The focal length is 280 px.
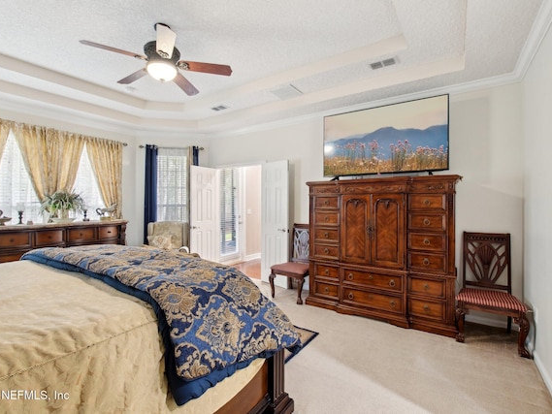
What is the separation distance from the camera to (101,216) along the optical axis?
15.3ft

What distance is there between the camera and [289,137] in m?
4.86

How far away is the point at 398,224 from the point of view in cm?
328

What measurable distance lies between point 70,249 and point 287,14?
272cm

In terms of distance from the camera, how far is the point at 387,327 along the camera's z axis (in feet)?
10.6

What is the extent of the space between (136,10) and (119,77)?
157 cm

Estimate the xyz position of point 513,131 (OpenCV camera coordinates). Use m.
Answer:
(2.66, -0.85, 3.19)

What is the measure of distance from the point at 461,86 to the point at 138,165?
17.4ft

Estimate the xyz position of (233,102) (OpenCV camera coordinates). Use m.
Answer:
(-0.66, -1.62, 4.36)

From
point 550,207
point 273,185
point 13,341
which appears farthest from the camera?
point 273,185

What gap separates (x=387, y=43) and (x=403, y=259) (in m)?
2.34

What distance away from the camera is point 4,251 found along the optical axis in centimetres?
340

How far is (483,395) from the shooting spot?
6.86 feet

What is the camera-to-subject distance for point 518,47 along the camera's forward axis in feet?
8.71

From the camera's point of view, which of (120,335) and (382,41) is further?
(382,41)

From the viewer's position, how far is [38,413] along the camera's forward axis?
33.3 inches

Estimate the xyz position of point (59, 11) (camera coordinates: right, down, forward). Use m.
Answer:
(-1.91, -1.73, 2.47)

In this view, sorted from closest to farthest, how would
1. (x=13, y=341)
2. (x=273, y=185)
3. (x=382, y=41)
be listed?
(x=13, y=341)
(x=382, y=41)
(x=273, y=185)

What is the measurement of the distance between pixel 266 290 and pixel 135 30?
381 cm

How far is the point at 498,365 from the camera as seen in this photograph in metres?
2.47

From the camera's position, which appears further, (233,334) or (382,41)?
(382,41)

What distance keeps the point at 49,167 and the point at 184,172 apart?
6.99ft

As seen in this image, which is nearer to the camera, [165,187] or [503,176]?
[503,176]
